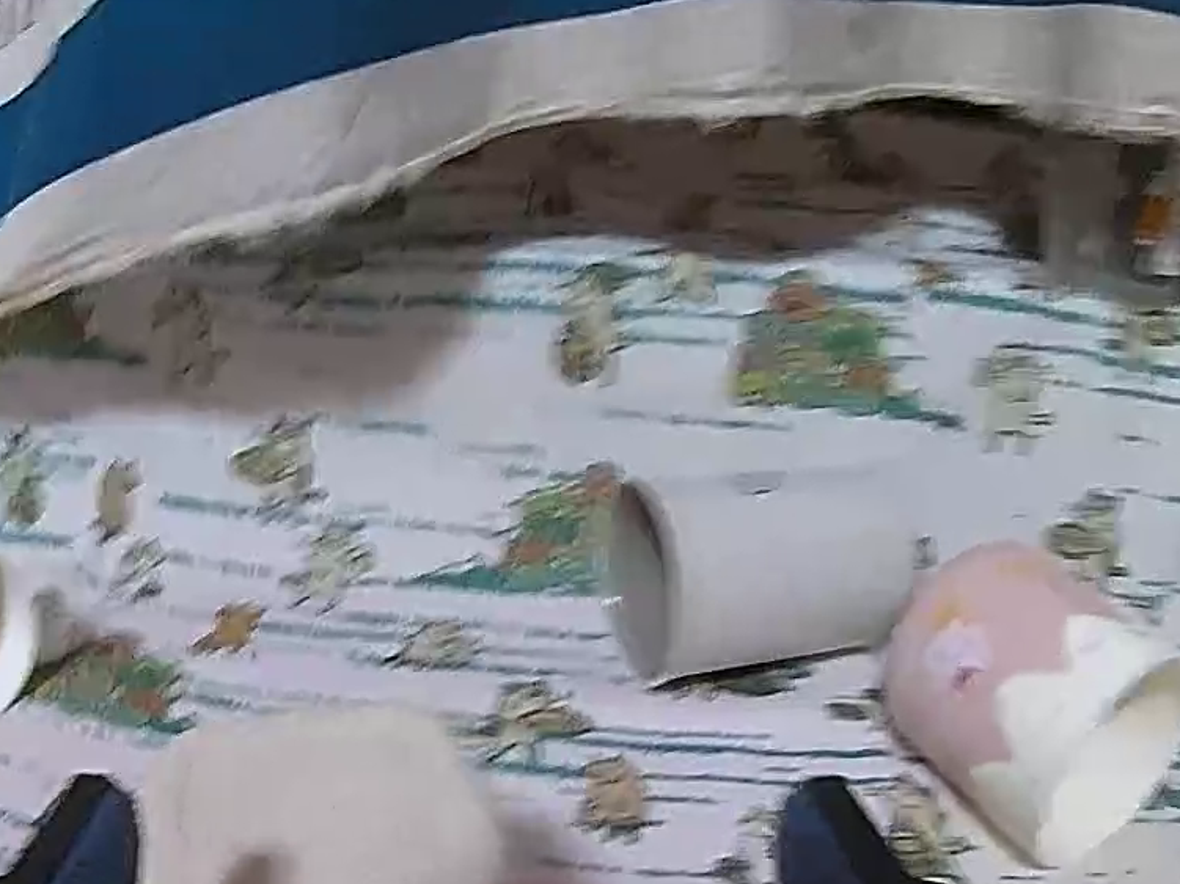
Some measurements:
Q: Which way should I push the pale pink cup at [1014, 674] to get it farther from the white cup at [736, 567]: right or left, from the camera's view?
(a) right
(b) left
A: (a)
Q: Would light from a torch held at the pale pink cup at [1014, 674] have to travel left or right across the picture to reach the white cup at [736, 567]?
(a) left
(b) right
A: (a)
